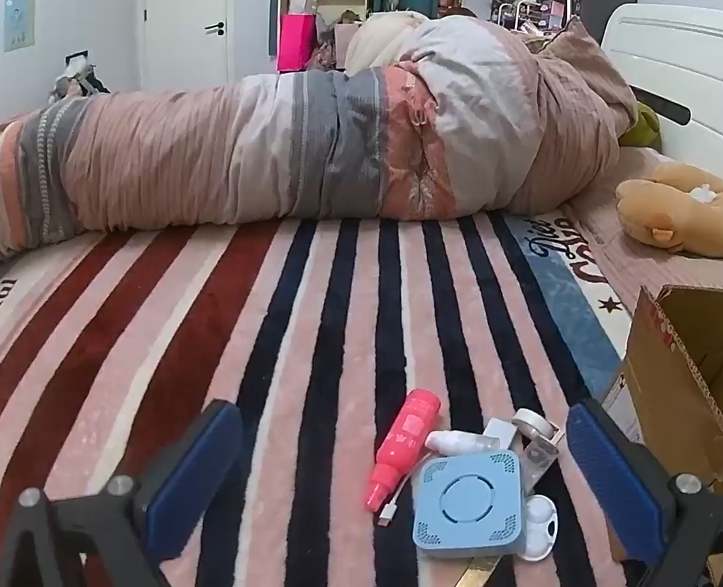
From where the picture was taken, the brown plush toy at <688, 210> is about 0.411 m away.
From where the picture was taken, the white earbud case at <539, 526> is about 0.241 m away.
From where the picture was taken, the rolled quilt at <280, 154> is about 0.551 m away.
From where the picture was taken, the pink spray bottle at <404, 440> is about 0.301 m away.
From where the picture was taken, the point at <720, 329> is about 0.225 m away.
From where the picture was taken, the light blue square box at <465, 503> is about 0.242 m away.
